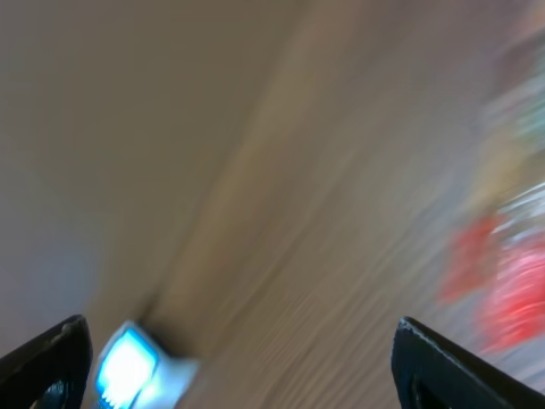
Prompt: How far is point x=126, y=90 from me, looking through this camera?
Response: From the lens, point x=126, y=90 is about 36.9 cm away.

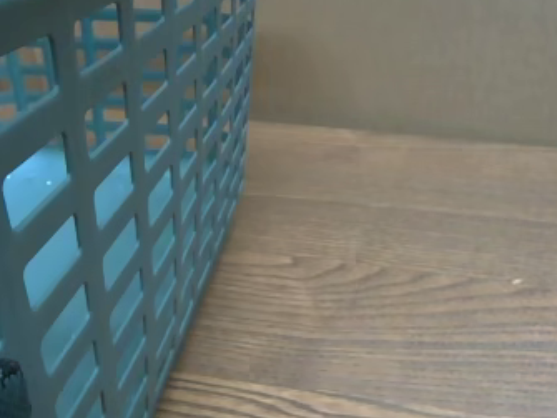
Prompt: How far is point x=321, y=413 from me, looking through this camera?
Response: From the lens, point x=321, y=413 is about 28.5 cm away.

